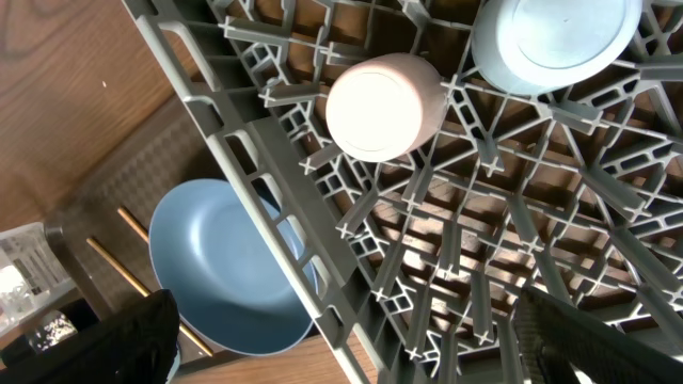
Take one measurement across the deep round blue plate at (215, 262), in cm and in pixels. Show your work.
True size ≈ 20.0 cm
Opposite edges: (170, 192), (267, 354)
Apparent size = √((267 - 170)² + (354 - 192)²) = 189 px
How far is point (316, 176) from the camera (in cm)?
32.9
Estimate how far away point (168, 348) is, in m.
0.09
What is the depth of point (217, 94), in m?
0.27
